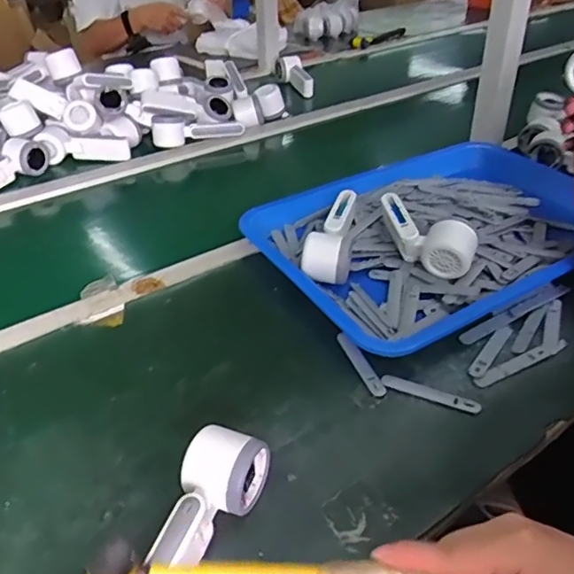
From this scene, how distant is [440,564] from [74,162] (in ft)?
3.086

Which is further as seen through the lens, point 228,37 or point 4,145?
point 228,37

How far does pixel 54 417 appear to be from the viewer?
527mm

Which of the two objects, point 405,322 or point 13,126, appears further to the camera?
point 13,126

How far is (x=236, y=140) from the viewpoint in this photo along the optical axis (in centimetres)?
108.4

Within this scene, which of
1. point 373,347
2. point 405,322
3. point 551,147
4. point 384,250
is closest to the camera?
point 373,347

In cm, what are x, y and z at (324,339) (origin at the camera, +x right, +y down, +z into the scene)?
(4.2, 5.8, 61.2)

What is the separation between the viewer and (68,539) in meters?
0.436

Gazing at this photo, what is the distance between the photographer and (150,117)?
105.6 centimetres

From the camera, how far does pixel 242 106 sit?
1115 millimetres

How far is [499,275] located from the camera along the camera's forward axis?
66.5 centimetres

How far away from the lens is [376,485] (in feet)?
1.512

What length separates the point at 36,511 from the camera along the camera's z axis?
45.7cm

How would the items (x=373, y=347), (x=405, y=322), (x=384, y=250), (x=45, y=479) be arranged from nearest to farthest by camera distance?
(x=45, y=479) < (x=373, y=347) < (x=405, y=322) < (x=384, y=250)

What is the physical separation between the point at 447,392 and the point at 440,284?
0.155 meters

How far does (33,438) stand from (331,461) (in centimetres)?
27.4

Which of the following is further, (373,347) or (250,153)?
(250,153)

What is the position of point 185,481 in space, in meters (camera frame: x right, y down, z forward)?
(-0.079, 0.151, 0.431)

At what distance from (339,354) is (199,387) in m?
0.152

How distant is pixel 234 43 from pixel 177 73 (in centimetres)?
50.8

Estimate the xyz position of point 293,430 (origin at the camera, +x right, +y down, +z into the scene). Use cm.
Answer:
(0.6, 13.4, 51.4)

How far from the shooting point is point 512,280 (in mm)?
656

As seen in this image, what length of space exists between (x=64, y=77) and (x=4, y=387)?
0.711m
